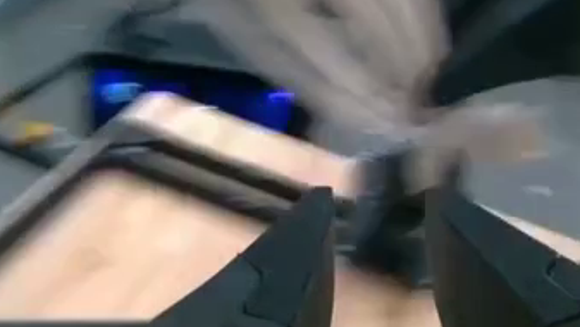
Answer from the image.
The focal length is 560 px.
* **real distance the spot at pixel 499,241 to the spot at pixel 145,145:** 68.5 centimeters.
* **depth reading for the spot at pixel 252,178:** 72.2 centimeters.
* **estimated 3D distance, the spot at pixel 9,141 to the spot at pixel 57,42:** 77.9 centimeters.
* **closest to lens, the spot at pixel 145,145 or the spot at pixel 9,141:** The spot at pixel 145,145.
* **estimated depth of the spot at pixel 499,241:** 8.0 centimeters.
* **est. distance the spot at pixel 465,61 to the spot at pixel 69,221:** 54.7 centimeters.
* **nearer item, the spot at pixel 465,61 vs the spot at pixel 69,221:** The spot at pixel 465,61.
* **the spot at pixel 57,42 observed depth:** 261.5 centimeters.
